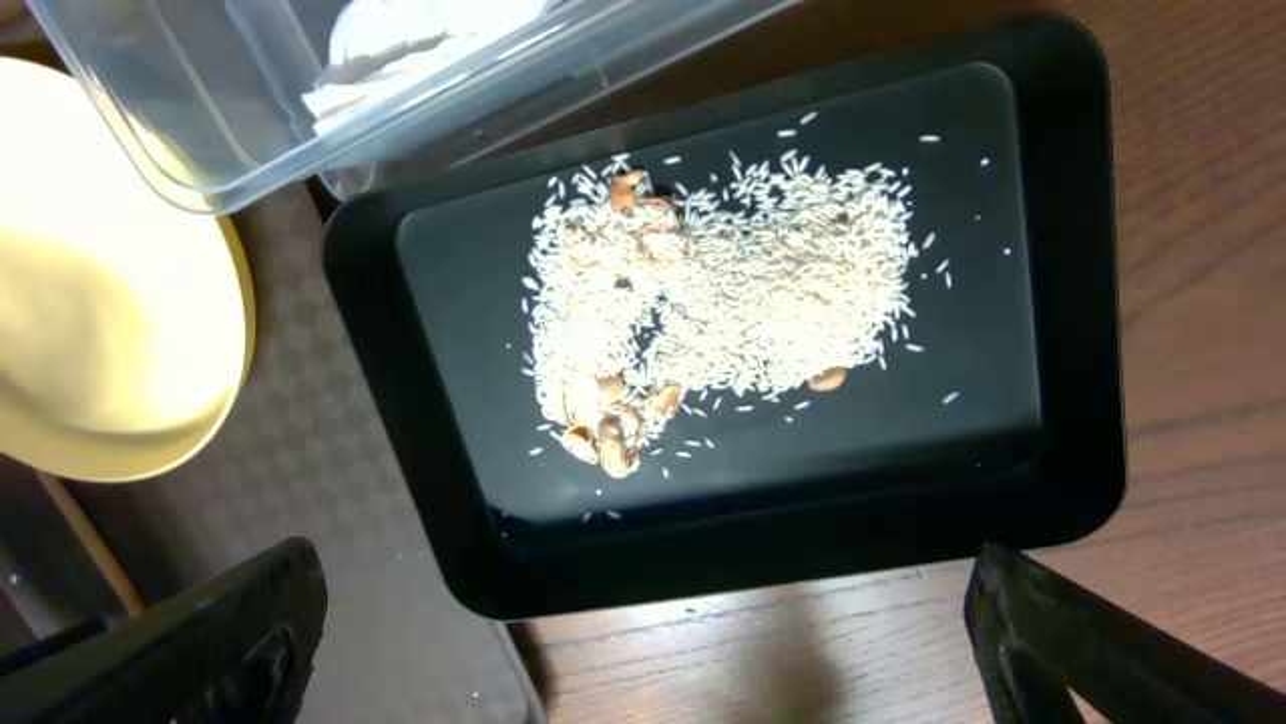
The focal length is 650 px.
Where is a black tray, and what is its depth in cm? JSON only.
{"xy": [899, 479], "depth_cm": 28.6}
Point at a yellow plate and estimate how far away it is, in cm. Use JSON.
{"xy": [127, 300], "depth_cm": 30.1}
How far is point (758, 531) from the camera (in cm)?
29.3
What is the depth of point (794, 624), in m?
0.318
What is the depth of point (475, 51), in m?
0.230
